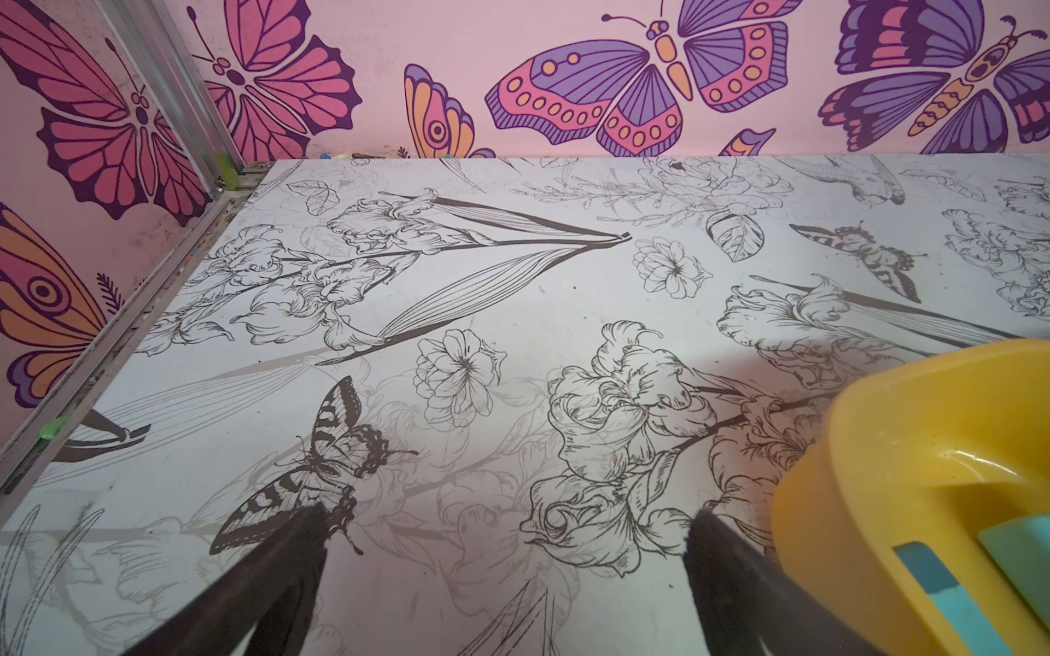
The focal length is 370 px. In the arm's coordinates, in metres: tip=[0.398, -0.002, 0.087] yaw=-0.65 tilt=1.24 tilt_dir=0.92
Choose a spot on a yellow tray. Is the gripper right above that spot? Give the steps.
Yellow tray: pixel (927, 463)
Going straight down, the gripper lands at: (515, 597)
Offset right in the image ≈ 0.205 m
Offset up in the image ≈ 0.049 m
Image right, in the arm's axes = (cos(yaw), sin(yaw)) = (cos(-0.65), sin(-0.65)) = (0.796, -0.605)
Image up, in the arm's axes = (-sin(yaw), cos(yaw)) = (0.605, 0.796)
Move = offset right × image right + offset up × image up = 0.205 × (0.796, -0.605) + 0.049 × (0.605, 0.796) = (0.193, -0.085) m
Target = tip + move = (0.398, -0.002) + (0.193, -0.085) = (0.591, -0.087) m
Length of the move = √(0.193² + (-0.085)²) = 0.211 m
Lined up (within 0.02 m)? 0.211 ≥ 0.02, so no
